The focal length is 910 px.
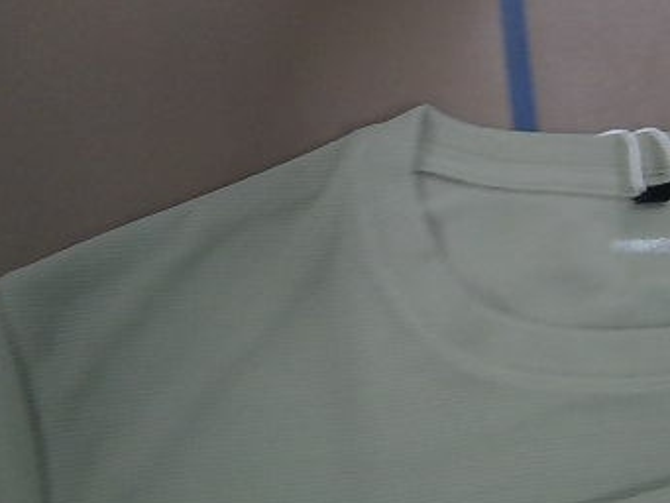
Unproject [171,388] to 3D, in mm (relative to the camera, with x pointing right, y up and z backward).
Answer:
(-58, -49, -333)

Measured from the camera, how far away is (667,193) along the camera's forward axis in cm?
33.3

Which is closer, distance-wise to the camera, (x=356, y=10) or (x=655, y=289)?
(x=655, y=289)

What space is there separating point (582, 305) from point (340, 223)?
96 millimetres

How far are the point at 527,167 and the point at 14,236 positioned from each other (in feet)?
0.64

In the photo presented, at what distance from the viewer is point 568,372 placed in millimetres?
326

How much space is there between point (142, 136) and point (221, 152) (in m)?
0.03

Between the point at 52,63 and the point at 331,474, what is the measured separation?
19.1 cm

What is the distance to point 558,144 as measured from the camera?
0.34 m

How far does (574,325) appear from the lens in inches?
13.01

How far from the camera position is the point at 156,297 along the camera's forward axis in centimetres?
34.0

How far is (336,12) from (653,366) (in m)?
0.18

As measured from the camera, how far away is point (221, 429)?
0.33 metres

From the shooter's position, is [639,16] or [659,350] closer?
[659,350]

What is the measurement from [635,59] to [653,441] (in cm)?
14.8

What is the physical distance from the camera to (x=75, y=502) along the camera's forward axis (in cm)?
32.6

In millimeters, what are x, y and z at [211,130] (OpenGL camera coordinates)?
(-47, 46, -355)

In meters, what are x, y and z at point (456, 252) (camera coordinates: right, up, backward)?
(0.046, 0.000, -0.338)

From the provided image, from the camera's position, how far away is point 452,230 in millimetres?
340

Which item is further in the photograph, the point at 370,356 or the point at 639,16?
the point at 639,16

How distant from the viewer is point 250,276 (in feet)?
1.12
